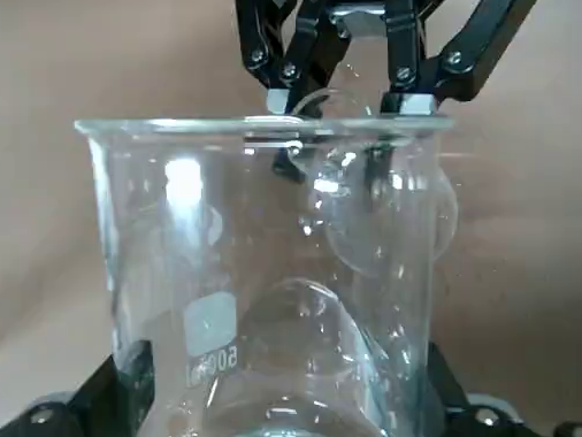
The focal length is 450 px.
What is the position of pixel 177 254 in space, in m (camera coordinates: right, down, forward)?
(-0.045, 0.014, 0.181)

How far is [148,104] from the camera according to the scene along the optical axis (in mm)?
440

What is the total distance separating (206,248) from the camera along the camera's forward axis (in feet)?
0.625

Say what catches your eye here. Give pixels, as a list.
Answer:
- beaker (272,290)

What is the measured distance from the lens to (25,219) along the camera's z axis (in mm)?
448

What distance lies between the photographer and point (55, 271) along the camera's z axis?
16.95 inches

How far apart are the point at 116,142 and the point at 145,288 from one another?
54 millimetres

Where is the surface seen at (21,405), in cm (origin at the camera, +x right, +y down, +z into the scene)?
(-24.3, 16.9, 41.4)

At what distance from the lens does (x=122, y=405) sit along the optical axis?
0.405ft

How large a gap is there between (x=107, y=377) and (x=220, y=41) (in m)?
0.384

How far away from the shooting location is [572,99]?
1.165ft

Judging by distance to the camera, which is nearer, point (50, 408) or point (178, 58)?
point (50, 408)

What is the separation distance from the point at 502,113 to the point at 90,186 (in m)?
0.384

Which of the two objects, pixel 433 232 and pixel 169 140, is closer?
pixel 169 140

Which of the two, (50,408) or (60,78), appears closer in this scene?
(50,408)

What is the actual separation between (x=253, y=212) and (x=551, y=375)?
0.269 m

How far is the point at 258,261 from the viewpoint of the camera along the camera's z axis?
209 millimetres

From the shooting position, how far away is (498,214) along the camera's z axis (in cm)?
35.3
